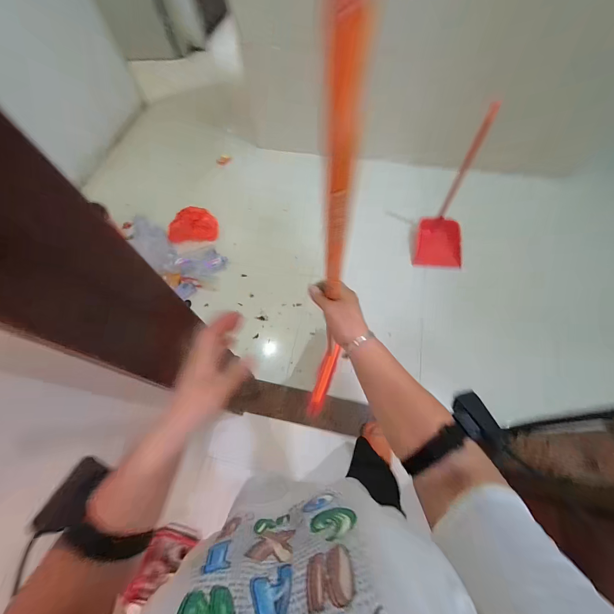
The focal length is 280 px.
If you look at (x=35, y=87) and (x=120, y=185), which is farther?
(x=120, y=185)

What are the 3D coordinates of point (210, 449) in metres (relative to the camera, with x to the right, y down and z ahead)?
(-0.407, 0.601, 1.191)

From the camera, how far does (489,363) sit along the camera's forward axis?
45.86 inches

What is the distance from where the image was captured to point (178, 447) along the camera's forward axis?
1.041 feet

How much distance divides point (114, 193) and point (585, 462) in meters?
2.489

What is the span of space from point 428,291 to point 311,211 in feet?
2.338

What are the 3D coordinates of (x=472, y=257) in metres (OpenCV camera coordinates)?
(0.825, -0.246, 1.413)

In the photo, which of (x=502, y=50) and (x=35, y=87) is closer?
(x=35, y=87)

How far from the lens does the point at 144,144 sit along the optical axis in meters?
1.894

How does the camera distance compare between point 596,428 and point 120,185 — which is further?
point 120,185

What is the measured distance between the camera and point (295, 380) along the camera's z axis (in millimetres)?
1349

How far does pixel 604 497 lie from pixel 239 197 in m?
1.929

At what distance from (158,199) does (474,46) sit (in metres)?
1.890

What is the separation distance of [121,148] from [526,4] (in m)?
2.171

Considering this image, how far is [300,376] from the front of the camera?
4.433 ft

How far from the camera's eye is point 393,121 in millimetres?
1307

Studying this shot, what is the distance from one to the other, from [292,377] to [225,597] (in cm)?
116.4

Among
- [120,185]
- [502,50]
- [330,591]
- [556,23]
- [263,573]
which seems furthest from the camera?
[120,185]

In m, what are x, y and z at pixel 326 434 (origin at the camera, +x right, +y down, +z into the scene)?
(0.081, 0.515, 1.143)

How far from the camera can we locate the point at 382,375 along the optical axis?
382mm

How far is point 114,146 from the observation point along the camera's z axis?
1864mm

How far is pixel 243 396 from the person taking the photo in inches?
48.75

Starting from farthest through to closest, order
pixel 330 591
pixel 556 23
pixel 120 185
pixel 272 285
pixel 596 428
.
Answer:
1. pixel 120 185
2. pixel 272 285
3. pixel 556 23
4. pixel 596 428
5. pixel 330 591
